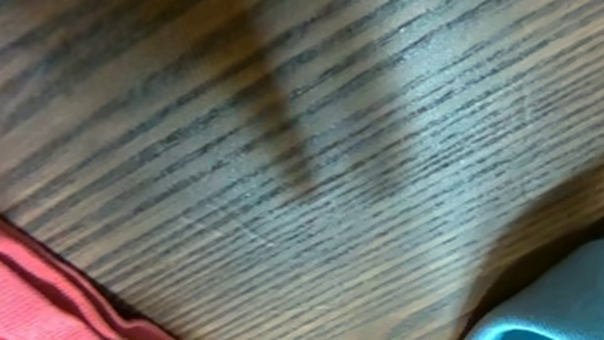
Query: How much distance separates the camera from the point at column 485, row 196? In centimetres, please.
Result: Depth: 11cm.
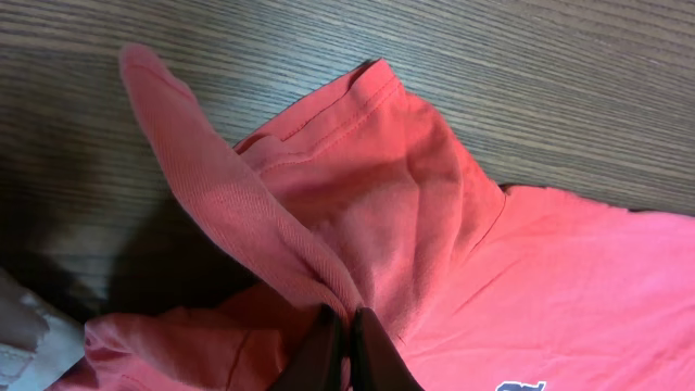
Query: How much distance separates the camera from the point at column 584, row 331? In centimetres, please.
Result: Depth: 29cm.
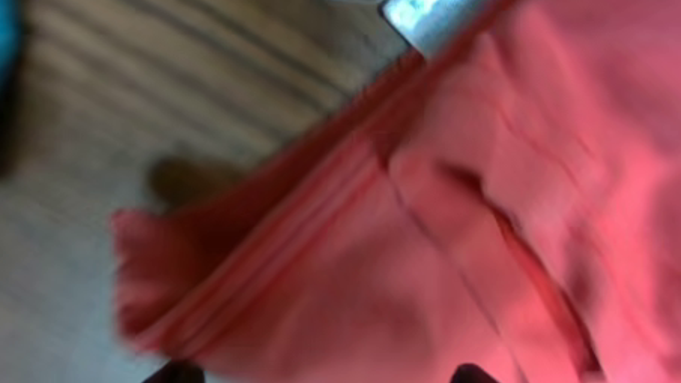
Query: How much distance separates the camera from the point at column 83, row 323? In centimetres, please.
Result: Depth: 12cm.
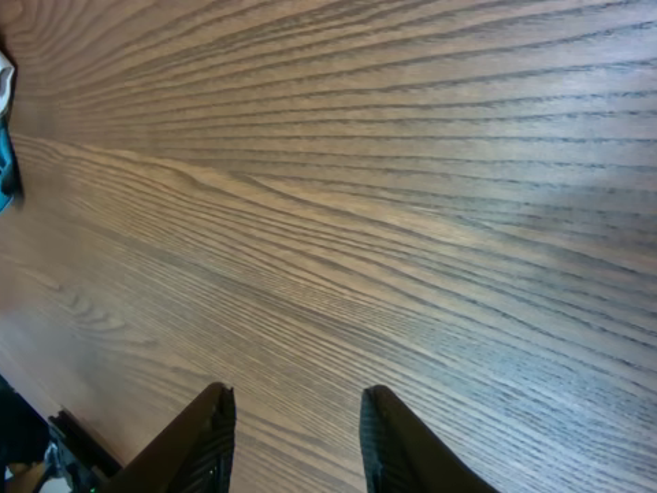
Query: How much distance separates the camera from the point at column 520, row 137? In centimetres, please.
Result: Depth: 18cm.
